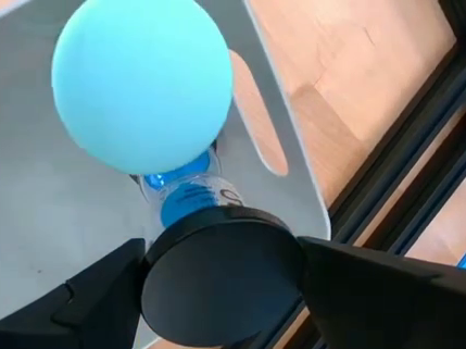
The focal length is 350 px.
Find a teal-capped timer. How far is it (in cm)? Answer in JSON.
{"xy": [142, 74], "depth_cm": 8.2}
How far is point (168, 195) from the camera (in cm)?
11.0
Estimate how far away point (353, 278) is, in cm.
7.5
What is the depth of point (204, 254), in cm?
8.5
